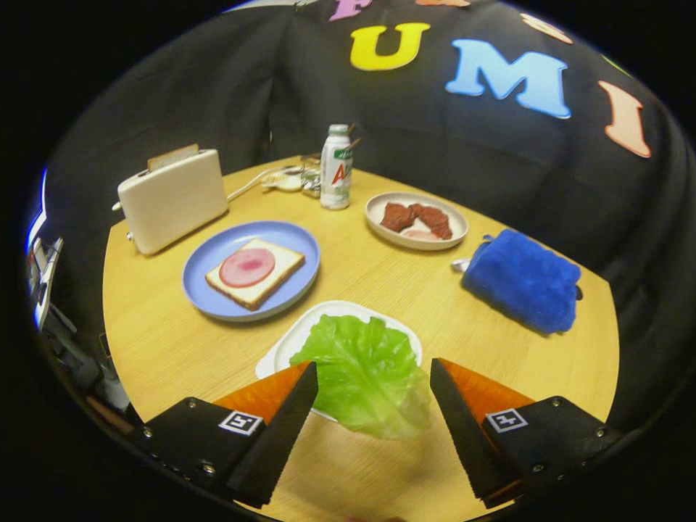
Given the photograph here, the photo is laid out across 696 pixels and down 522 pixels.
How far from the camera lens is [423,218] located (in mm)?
446

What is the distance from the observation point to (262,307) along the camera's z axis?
27.6 centimetres

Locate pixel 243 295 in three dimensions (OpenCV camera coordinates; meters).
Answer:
(-0.129, 0.047, 0.271)

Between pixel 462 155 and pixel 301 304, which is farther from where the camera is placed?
pixel 462 155

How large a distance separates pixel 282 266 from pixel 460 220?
0.345 m

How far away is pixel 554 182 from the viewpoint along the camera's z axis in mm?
405

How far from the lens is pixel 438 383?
11.9 centimetres

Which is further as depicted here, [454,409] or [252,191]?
[252,191]

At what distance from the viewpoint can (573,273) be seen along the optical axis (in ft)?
0.772

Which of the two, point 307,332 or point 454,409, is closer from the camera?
point 454,409

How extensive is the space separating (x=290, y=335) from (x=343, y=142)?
1.256ft

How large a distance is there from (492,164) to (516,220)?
19.7 cm

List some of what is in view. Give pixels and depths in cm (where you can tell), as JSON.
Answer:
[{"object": "white bottle", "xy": [336, 167], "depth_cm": 42.6}, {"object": "green lettuce leaf", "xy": [367, 378], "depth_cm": 17.6}, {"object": "small plate", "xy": [378, 211], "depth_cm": 47.7}, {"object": "cream toaster", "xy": [172, 199]}, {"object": "round wooden table", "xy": [410, 291], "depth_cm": 32.0}, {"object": "fluffy blue cloth", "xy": [522, 282], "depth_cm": 25.0}]

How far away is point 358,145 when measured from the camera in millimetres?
748

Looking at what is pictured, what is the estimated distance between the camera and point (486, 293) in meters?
0.293

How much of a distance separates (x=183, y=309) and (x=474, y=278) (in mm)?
411

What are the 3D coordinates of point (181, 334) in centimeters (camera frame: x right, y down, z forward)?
(-21.5, 10.2, 23.2)

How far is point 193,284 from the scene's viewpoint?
0.935 feet
